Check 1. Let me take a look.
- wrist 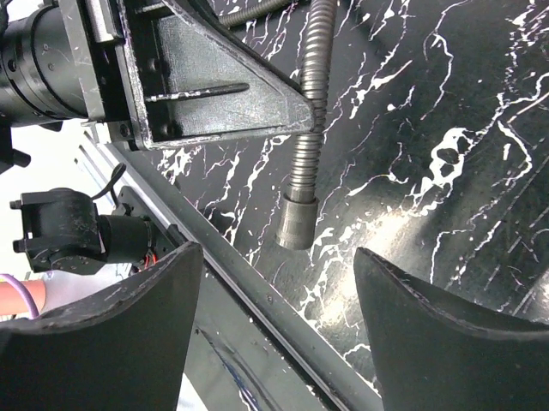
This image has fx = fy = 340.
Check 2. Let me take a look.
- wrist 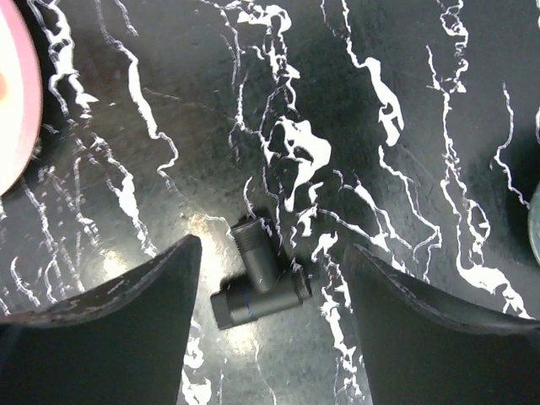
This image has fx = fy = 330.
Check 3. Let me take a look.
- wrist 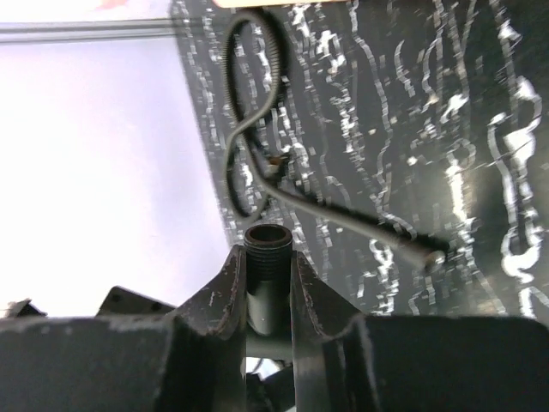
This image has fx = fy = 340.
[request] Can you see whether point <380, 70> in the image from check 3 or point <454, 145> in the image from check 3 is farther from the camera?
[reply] Point <380, 70> in the image from check 3
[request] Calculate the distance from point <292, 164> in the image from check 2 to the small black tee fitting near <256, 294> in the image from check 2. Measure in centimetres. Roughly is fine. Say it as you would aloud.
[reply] Eight centimetres
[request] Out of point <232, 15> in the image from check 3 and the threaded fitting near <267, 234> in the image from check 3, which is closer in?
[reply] The threaded fitting near <267, 234> in the image from check 3
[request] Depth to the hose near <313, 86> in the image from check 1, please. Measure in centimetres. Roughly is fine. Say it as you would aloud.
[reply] Sixteen centimetres
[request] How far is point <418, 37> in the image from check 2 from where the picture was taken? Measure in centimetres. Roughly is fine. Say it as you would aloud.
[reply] Nineteen centimetres
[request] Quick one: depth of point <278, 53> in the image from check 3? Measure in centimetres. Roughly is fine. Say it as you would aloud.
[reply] Thirty-eight centimetres
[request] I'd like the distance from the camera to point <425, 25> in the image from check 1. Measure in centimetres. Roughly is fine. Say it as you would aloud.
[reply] Twenty-six centimetres
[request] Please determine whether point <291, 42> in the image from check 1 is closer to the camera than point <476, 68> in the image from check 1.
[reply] No
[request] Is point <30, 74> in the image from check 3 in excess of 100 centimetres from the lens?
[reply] No
